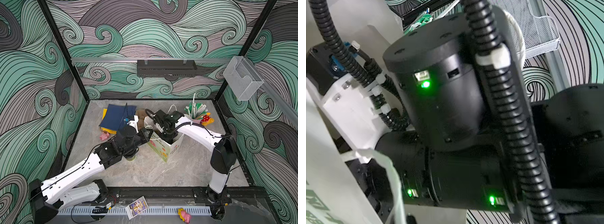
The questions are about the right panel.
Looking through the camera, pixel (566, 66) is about 69.0 centimetres away.
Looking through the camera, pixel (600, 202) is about 12.8 centimetres away.
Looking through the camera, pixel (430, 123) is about 13.3 centimetres away.
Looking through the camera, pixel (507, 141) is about 11.9 centimetres away.
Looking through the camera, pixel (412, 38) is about 13.4 centimetres away.
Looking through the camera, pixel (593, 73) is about 67.1 centimetres away.
